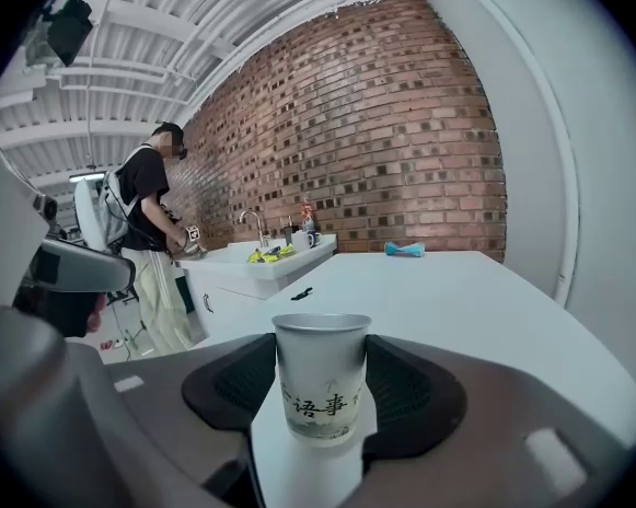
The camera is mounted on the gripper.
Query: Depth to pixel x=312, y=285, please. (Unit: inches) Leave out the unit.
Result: 17
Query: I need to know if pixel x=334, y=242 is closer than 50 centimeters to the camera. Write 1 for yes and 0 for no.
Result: 0
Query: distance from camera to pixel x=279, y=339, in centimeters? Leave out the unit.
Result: 9
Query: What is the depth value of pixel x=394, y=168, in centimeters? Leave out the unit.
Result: 67
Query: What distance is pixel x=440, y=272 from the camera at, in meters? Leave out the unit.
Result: 0.37
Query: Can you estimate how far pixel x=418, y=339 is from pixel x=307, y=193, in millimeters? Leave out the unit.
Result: 889
